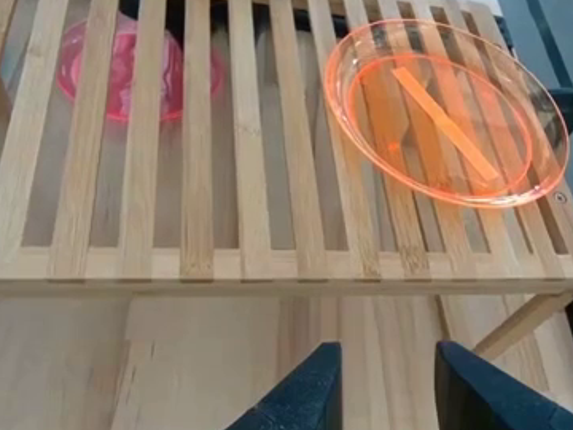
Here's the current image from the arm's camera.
Is the fingertip distance to the orange plate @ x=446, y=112 shorter than 55 cm? Return a boolean.
Answer:
True
